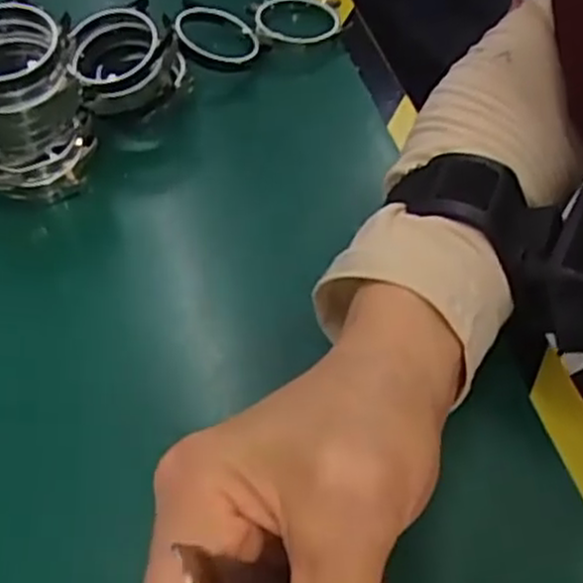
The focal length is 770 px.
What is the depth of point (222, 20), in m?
0.400
